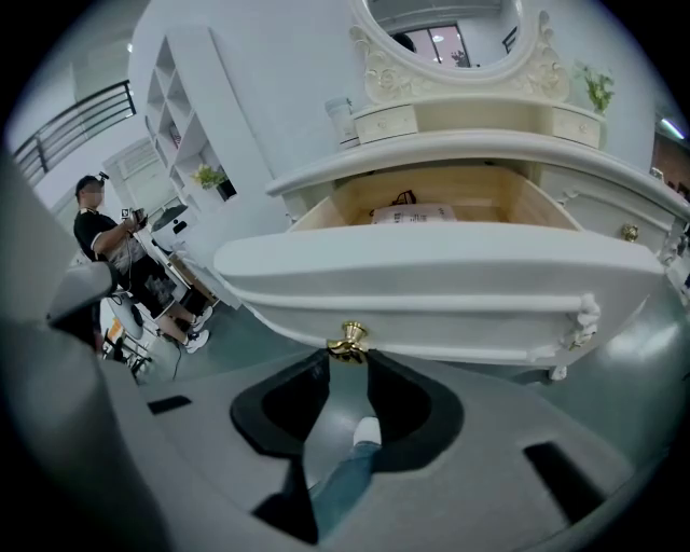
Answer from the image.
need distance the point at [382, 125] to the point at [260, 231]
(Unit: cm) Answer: It comes to 76.6 centimetres.
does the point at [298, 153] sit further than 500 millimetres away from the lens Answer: yes
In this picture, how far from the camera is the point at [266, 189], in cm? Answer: The depth is 30.2 centimetres.
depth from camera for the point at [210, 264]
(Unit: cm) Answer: Roughly 60.6 centimetres from the viewpoint.
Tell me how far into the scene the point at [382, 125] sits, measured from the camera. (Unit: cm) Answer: Approximately 35.0 centimetres.
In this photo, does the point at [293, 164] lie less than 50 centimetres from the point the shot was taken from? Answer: no
